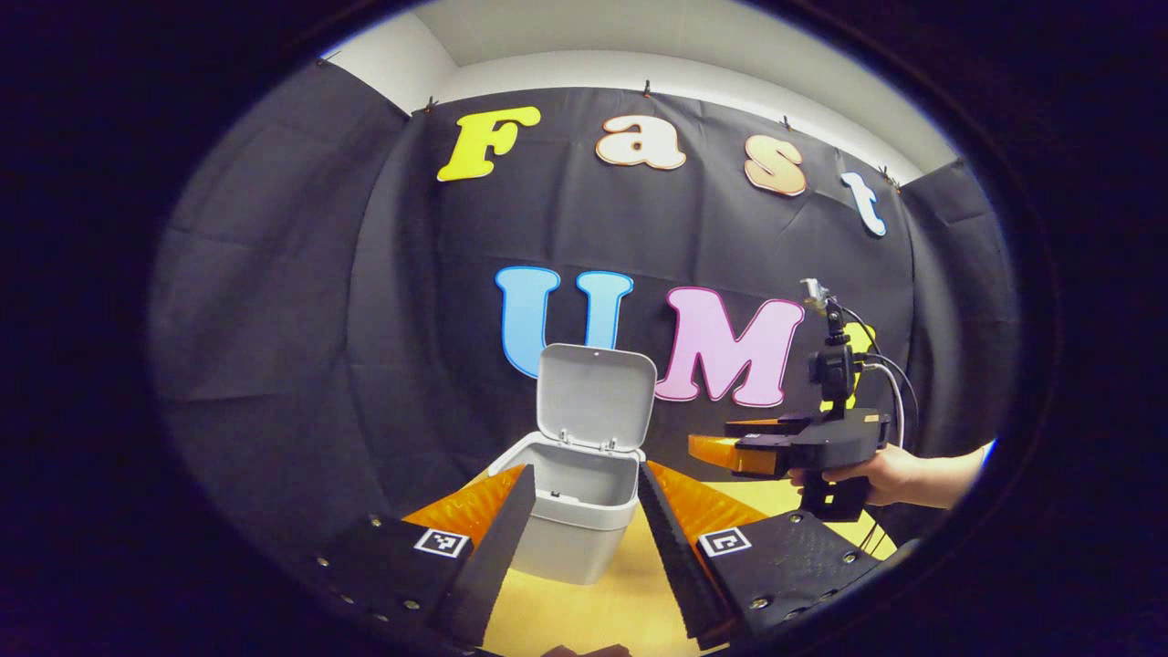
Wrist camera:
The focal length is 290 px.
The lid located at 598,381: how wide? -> 8 inches
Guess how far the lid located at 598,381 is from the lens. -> 19 inches
